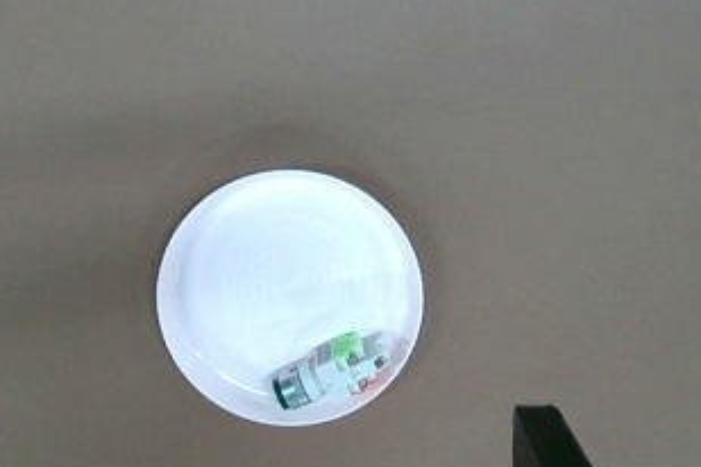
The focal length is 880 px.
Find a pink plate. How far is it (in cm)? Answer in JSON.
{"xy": [243, 284], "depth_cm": 61.9}
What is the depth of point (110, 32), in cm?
60.5
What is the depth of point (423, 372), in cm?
63.1
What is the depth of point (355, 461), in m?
0.64
